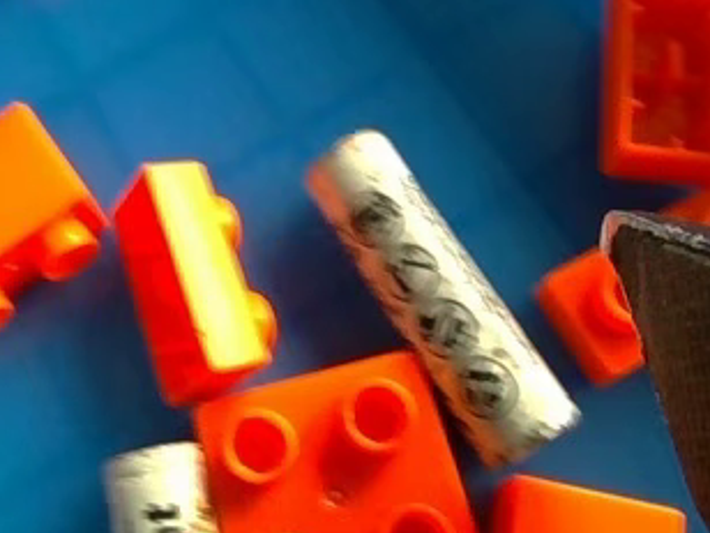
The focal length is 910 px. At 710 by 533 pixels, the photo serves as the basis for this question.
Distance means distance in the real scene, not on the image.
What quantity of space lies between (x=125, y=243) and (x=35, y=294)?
0.055 ft

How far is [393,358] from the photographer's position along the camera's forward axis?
0.412ft

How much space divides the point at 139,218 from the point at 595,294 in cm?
6.3

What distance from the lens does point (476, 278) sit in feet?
0.411

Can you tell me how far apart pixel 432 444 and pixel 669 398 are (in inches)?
1.32

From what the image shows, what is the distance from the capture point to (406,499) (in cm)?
12.0

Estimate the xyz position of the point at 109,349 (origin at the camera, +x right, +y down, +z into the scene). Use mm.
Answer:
(-36, 12, 132)

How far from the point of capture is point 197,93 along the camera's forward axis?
145 millimetres

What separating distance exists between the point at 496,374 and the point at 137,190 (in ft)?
0.176

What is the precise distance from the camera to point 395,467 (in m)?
0.121

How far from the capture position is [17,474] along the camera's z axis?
0.127m

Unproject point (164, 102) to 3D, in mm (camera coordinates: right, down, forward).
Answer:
(-31, -27, 145)

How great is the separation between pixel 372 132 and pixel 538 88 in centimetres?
2.6

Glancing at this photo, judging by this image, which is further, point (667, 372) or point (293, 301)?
point (293, 301)

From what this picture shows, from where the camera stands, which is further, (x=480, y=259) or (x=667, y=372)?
(x=480, y=259)

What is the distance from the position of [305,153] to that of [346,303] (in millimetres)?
25

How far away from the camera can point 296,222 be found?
0.140 meters

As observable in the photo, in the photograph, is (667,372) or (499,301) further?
(499,301)

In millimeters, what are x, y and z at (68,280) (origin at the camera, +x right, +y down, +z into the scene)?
(-43, 2, 134)

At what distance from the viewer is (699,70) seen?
0.446 feet

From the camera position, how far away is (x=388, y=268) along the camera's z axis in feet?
0.415
